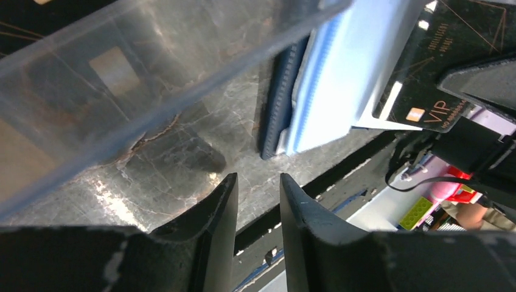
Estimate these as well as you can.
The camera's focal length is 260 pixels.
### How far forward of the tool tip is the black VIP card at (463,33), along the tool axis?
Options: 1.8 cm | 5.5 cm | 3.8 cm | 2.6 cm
5.5 cm

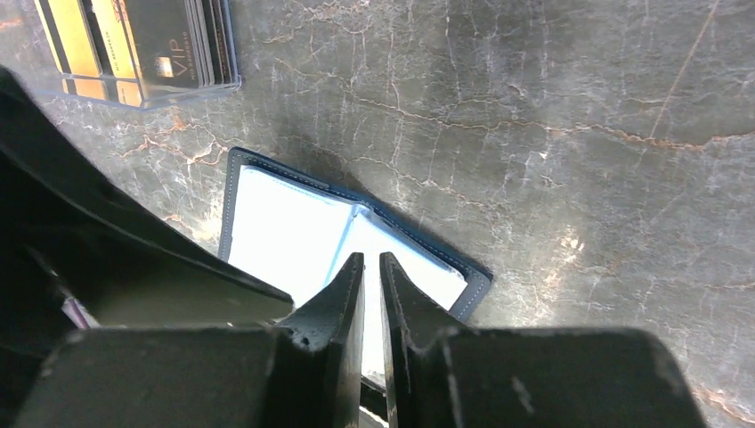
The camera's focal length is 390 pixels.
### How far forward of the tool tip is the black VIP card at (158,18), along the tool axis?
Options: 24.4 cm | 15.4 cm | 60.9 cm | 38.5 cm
15.4 cm

